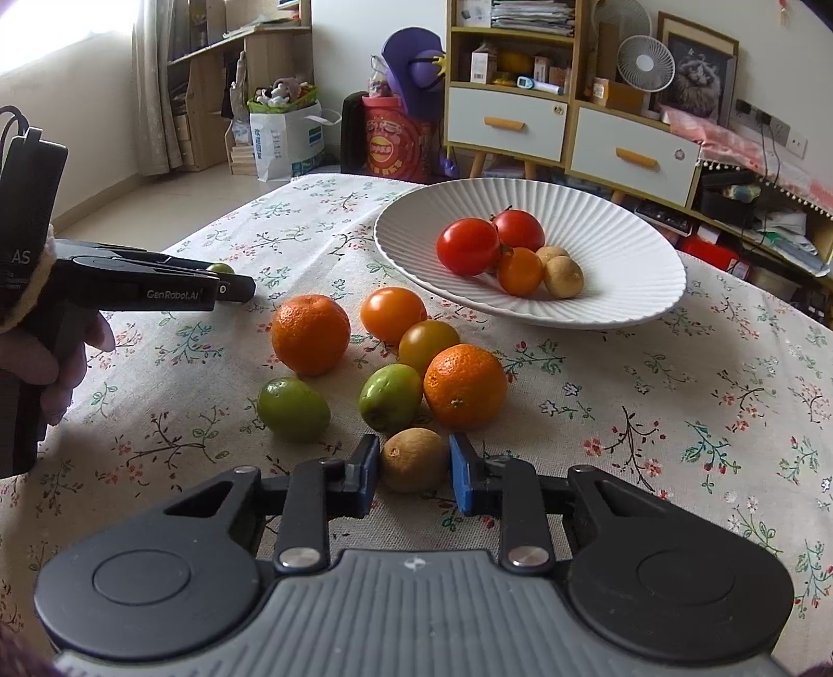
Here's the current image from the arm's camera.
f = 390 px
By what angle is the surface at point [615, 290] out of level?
25 deg
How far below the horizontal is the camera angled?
41 deg
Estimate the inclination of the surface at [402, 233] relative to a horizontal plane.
27 deg
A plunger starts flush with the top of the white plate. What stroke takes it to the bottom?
1.4 in
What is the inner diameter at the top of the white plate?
7.9 in
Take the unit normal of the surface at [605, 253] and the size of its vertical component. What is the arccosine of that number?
27 deg
